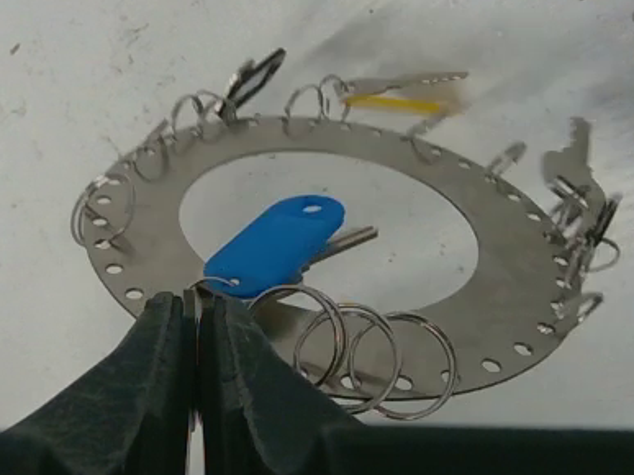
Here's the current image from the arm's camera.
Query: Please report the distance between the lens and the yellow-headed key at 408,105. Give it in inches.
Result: 12.5 in.
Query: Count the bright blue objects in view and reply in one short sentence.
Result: There is one bright blue object.
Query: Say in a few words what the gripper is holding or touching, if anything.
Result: The small ring on the blue tag
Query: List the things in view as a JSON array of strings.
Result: ["large flat metal ring with holes", "blue key tag", "yellow tag", "keys", "small metal split rings", "black gripper fingers"]
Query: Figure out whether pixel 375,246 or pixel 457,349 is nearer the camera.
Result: Pixel 457,349.
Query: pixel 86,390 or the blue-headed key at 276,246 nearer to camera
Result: Pixel 86,390.
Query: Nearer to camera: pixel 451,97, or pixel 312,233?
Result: Pixel 312,233.
